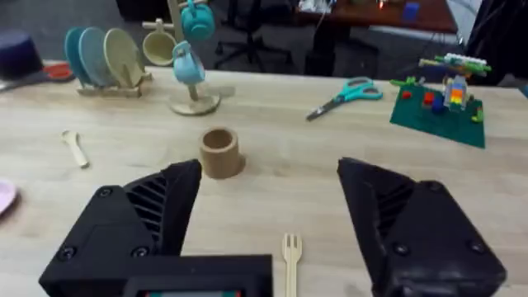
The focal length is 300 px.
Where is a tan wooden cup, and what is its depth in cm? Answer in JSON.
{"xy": [219, 153], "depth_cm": 42.7}
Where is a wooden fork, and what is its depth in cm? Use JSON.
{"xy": [290, 252], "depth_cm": 37.6}
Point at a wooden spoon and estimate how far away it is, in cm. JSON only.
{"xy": [74, 147], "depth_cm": 50.7}
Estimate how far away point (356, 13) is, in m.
1.308
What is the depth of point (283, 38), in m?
2.905
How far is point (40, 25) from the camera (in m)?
3.028
